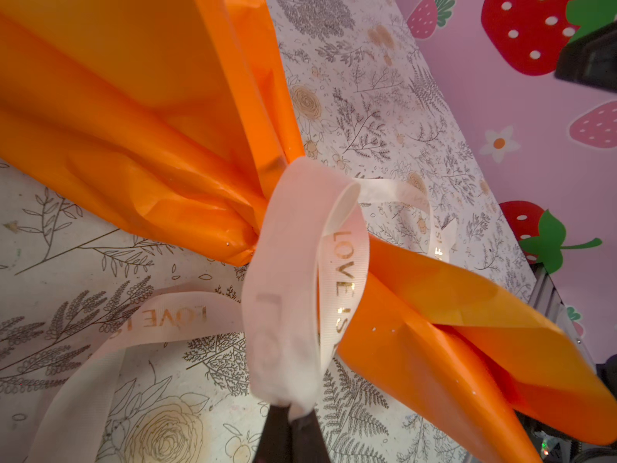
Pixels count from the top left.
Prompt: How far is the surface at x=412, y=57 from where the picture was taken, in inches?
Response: Roughly 19.7 in

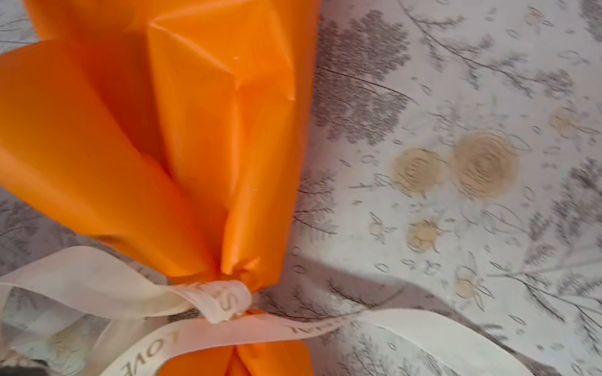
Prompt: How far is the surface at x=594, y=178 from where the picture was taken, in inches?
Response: Roughly 8.8 in

